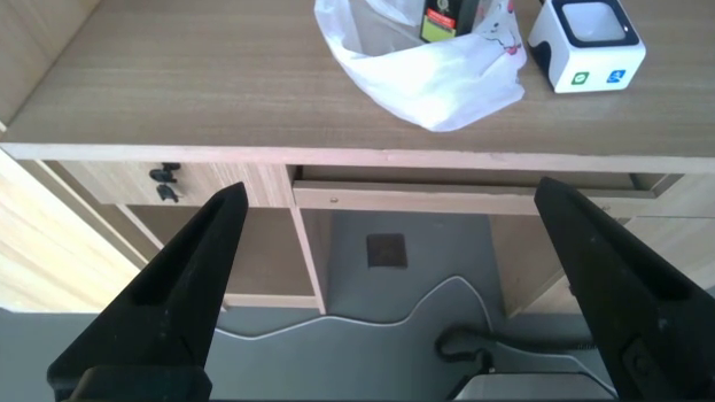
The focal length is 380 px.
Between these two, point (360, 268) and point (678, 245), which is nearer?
point (678, 245)

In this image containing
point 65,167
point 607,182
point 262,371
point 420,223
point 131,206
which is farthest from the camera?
point 420,223

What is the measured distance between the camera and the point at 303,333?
99.4 centimetres

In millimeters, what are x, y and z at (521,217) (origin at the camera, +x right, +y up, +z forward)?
(415, -44, 962)

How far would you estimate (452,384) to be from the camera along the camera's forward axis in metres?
0.946

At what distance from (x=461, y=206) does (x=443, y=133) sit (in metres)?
0.146

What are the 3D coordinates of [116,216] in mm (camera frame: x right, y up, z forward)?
(-402, -26, 625)

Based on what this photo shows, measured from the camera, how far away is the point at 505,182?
1.714ft

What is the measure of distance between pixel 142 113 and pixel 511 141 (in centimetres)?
43.3

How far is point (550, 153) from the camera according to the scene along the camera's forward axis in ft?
1.393

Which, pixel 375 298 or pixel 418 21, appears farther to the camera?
pixel 375 298

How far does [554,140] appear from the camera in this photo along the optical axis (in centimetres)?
43.6

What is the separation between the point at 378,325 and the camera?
1.007m

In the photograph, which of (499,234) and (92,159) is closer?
(92,159)

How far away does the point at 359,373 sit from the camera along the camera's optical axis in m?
0.937

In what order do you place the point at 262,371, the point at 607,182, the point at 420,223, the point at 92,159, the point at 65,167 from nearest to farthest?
the point at 92,159
the point at 65,167
the point at 607,182
the point at 262,371
the point at 420,223

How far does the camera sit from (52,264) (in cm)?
72.8

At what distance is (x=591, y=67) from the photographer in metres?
0.452

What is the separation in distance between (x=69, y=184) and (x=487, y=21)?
59.6 cm

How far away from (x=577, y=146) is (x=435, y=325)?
2.306 ft

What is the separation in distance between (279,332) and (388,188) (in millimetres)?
653

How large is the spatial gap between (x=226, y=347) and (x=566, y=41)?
972mm

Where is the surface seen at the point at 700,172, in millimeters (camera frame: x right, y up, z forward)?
(399, 33, 445)
